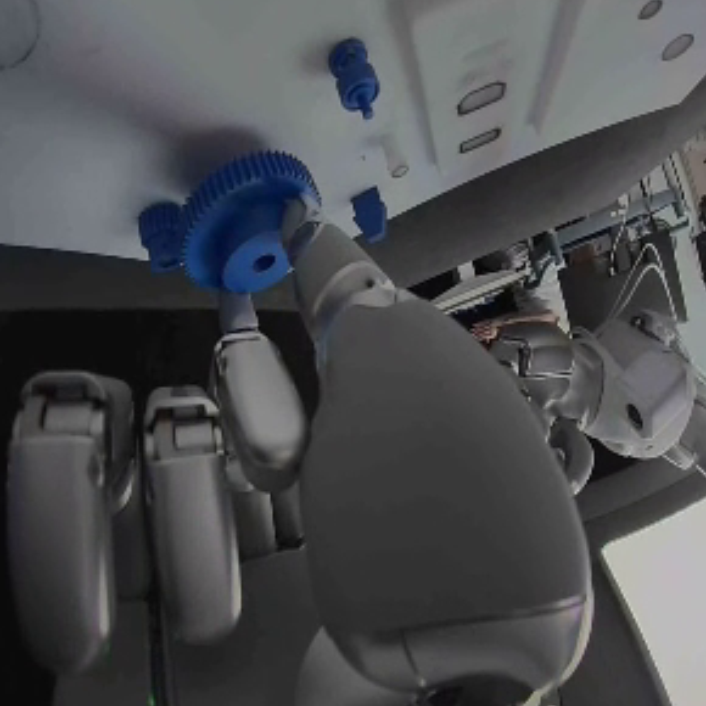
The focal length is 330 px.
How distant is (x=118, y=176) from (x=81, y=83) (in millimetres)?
43

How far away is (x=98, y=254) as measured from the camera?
0.440 ft

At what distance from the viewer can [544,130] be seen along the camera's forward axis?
0.169m

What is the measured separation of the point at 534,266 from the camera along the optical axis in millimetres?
1376

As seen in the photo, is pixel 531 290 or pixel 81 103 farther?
pixel 531 290

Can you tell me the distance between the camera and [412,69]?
10.7 centimetres

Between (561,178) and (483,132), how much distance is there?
0.707 ft

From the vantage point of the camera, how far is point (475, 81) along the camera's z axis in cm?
11.2

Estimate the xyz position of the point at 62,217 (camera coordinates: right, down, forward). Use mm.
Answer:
(-119, -46, 97)

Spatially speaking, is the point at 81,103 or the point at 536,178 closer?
the point at 81,103

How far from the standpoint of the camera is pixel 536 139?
0.612 feet

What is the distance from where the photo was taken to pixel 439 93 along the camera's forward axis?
11.5 cm

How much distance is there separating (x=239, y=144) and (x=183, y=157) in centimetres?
2.3

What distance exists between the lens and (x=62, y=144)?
0.070 meters

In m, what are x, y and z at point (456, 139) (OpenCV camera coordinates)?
(0.055, -0.088, 0.154)

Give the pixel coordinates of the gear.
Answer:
[251,220]

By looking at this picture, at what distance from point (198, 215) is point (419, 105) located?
10.3cm

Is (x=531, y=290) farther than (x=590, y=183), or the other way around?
(x=531, y=290)
